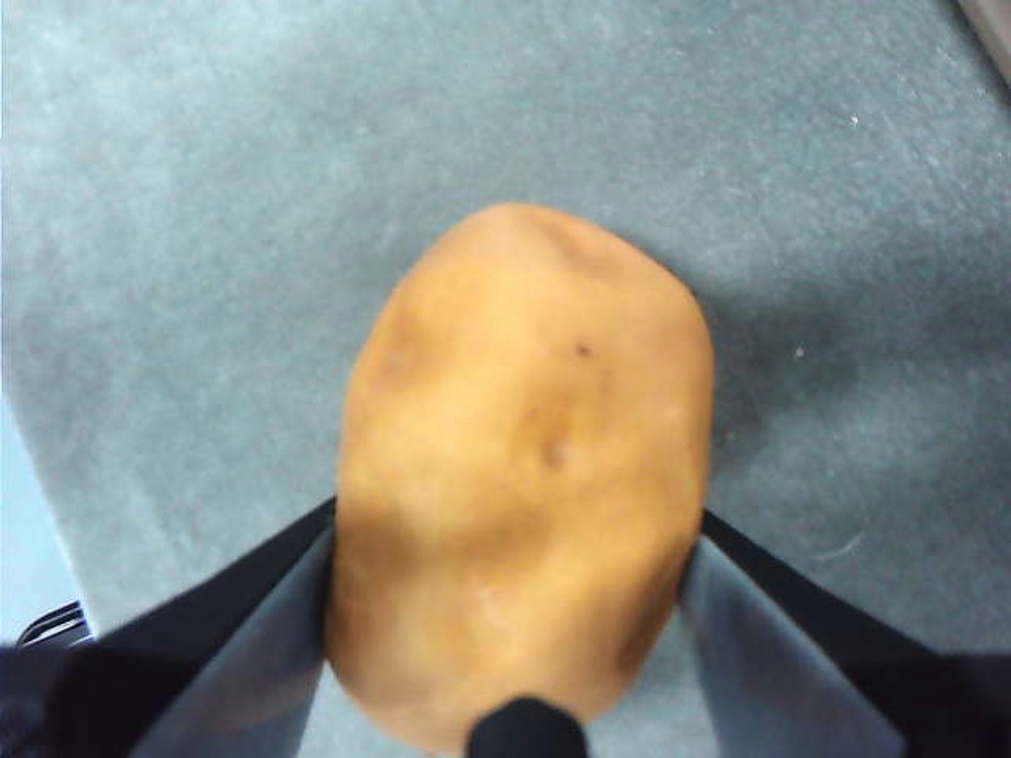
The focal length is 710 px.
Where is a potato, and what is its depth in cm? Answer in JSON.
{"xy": [522, 472], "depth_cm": 9.2}
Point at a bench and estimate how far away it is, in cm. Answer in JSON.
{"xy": [190, 190], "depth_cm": 16.4}
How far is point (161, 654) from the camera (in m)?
0.076
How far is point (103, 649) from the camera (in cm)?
6.2
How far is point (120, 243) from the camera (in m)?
0.166
